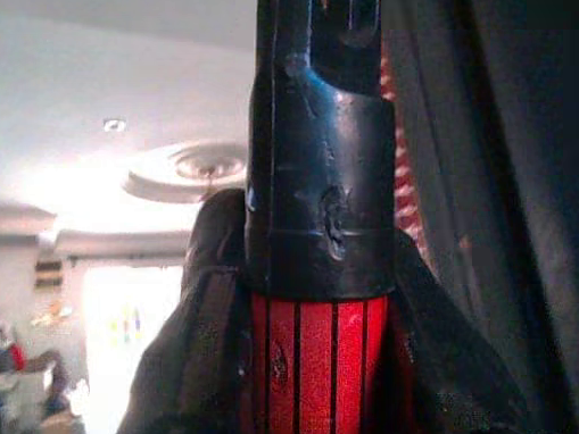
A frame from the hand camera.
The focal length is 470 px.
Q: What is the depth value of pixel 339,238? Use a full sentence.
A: Looking through the camera, pixel 339,238 is about 62 millimeters away.
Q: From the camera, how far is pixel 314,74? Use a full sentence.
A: The range from the camera to pixel 314,74 is 62 millimeters.
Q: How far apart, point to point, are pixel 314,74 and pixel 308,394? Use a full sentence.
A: Pixel 308,394 lies at a distance from pixel 314,74 of about 43 millimeters.
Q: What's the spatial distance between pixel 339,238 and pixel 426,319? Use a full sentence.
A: A straight line from pixel 339,238 to pixel 426,319 would be 16 millimeters long.
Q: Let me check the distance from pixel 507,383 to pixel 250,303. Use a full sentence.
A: In the real scene, pixel 507,383 and pixel 250,303 are separated by 35 millimeters, point to point.
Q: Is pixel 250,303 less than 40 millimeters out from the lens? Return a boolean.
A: false
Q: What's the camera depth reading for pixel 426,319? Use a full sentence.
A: The range from the camera to pixel 426,319 is 63 millimeters.
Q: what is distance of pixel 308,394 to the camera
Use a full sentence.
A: The distance from the camera to pixel 308,394 is 63 millimeters.
